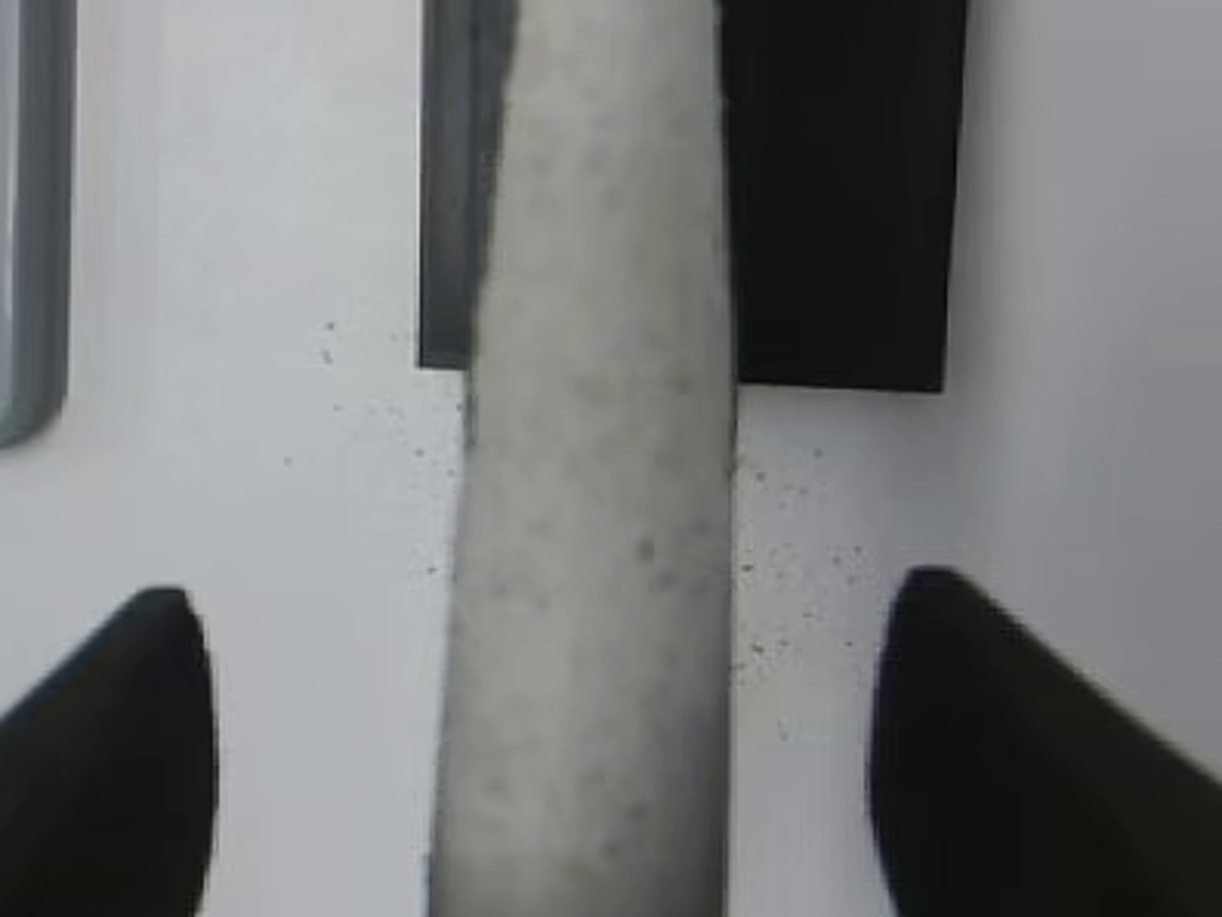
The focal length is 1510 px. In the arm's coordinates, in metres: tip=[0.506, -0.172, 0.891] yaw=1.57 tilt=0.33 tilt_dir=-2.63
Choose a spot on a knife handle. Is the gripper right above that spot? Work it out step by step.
Knife handle: at (587, 507)
Where the gripper would land: (546, 705)
Error right in the image ≈ 0.008 m
Error up in the image ≈ 0.023 m
Image right, in the arm's axes = (cos(yaw), sin(yaw)) = (cos(1.57), sin(1.57)) = (0.001, 1.000)
Image up, in the arm's axes = (-sin(yaw), cos(yaw)) = (-1.000, 0.001)
Move = error right × image right + error up × image up = 0.008 × (0.001, 1.000) + 0.023 × (-1.000, 0.001) = (-0.023, 0.008) m
Goal = tip + move = (0.506, -0.172) + (-0.023, 0.008) = (0.483, -0.164) m
Distance to move = √((-0.023)² + 0.008²) = 0.024 m
Lined up (within 0.02 m)? 0.024 ≥ 0.02, so no
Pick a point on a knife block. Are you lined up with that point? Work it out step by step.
Knife block: at (853, 47)
Where the gripper would land: (546, 705)
Error right in the image ≈ 0.028 m
Error up in the image ≈ 0.060 m
Image right, in the arm's axes = (cos(yaw), sin(yaw)) = (cos(1.57), sin(1.57)) = (0.001, 1.000)
Image up, in the arm's axes = (-sin(yaw), cos(yaw)) = (-1.000, 0.001)
Move = error right × image right + error up × image up = 0.028 × (0.001, 1.000) + 0.060 × (-1.000, 0.001) = (-0.060, 0.028) m
Goal = tip + move = (0.506, -0.172) + (-0.060, 0.028) = (0.446, -0.144) m
Distance to move = √((-0.060)² + 0.028²) = 0.066 m
Lined up (within 0.02 m)? 0.066 ≥ 0.02, so no
